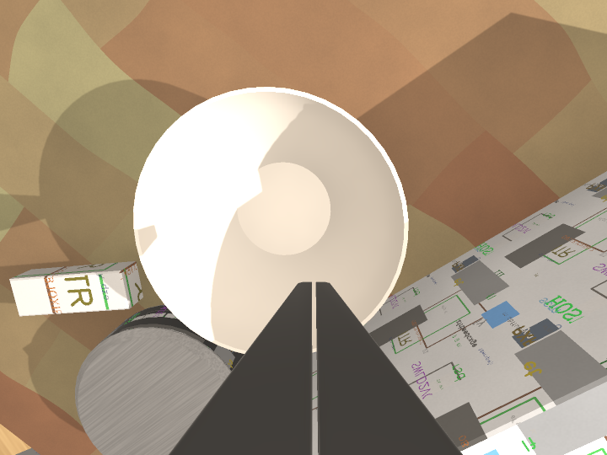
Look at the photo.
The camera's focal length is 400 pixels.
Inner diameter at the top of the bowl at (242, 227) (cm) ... 10.1
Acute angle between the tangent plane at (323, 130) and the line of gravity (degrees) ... 29
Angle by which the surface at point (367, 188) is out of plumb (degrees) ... 30
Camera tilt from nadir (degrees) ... 14
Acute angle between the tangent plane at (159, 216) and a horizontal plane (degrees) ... 65
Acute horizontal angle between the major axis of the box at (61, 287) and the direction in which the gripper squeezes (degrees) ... 5
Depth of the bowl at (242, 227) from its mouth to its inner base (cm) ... 4.8
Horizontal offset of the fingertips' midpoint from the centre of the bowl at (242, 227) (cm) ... 2.1
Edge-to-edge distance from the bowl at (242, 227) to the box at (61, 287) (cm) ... 4.3
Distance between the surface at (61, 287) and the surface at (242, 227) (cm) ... 9.6
